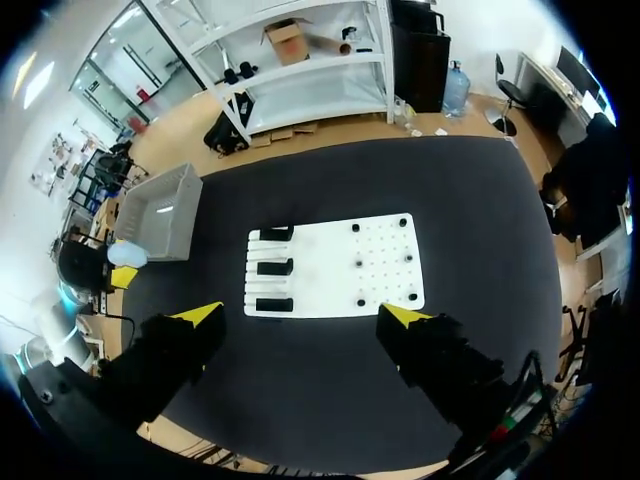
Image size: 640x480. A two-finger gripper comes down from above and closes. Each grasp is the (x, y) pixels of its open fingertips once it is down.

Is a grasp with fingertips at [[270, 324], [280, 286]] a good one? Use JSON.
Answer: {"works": true}

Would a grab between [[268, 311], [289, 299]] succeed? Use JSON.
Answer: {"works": false, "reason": "too_narrow"}

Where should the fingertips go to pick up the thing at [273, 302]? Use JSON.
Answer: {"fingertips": [[278, 293], [279, 317]]}

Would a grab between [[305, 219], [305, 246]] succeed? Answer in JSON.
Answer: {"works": false, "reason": "slips"}

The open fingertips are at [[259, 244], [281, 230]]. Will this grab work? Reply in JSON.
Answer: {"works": false, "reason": "finger_hits_object"}

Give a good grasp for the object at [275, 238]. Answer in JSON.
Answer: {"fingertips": [[280, 247], [281, 226]]}

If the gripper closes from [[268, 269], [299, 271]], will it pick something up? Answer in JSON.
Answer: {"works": false, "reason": "finger_hits_object"}

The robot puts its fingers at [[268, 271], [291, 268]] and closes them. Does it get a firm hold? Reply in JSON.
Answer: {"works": false, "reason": "too_narrow"}

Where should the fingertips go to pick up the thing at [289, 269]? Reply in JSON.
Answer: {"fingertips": [[279, 258], [279, 282]]}

